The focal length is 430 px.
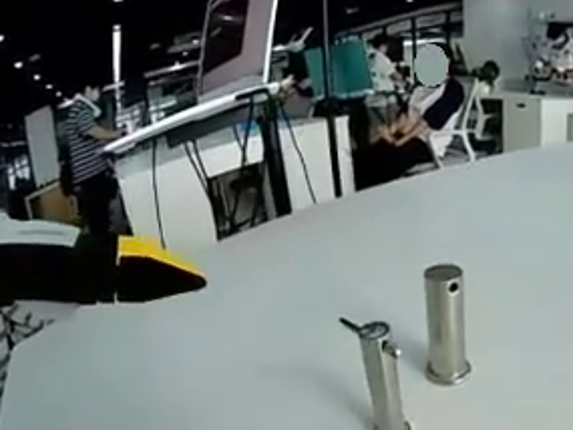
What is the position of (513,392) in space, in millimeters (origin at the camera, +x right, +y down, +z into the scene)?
(115, 91, 183)

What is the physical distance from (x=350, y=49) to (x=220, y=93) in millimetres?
1102

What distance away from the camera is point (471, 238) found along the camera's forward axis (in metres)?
0.392

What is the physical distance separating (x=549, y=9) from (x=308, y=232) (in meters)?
5.788

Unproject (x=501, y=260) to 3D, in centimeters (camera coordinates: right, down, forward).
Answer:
(18.3, 3.5, 33.2)

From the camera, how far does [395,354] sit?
0.524 ft

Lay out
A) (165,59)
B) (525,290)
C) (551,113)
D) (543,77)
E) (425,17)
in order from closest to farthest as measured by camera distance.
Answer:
1. (525,290)
2. (551,113)
3. (543,77)
4. (165,59)
5. (425,17)

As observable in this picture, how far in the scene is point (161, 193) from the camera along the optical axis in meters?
1.930

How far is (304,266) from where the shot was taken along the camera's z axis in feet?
1.333

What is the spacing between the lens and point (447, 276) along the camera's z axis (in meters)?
0.193

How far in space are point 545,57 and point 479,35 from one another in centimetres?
164.4

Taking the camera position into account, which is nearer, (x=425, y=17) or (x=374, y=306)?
(x=374, y=306)

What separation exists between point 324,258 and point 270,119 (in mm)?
449

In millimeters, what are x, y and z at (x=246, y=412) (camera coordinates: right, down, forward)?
(-28, 108, 226)

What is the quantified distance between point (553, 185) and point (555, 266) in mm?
288

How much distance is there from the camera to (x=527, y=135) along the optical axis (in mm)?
2918

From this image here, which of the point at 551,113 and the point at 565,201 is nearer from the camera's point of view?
the point at 565,201

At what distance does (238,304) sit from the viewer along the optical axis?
0.360m

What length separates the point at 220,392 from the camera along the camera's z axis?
0.249 m

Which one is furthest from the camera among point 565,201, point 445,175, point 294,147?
point 294,147

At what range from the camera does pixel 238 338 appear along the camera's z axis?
0.307 meters

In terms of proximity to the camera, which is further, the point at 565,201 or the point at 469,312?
the point at 565,201

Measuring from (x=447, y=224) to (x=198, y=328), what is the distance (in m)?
0.281
